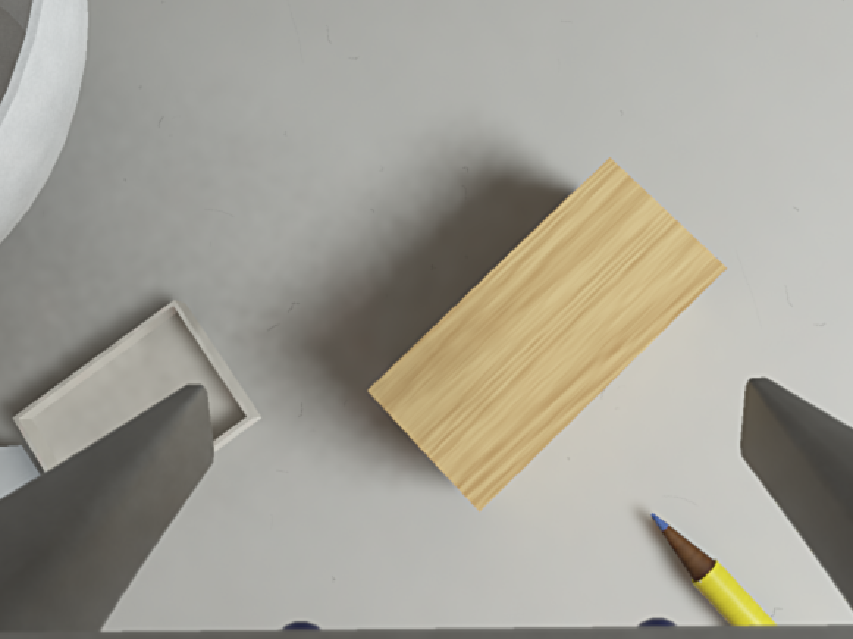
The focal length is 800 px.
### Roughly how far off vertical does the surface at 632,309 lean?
90 degrees.

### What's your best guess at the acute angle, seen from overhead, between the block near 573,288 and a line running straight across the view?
43 degrees.

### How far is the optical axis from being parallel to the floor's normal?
10 degrees.

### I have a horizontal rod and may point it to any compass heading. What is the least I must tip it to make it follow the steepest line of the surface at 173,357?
0 degrees.

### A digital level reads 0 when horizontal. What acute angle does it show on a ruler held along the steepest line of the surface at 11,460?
90 degrees.

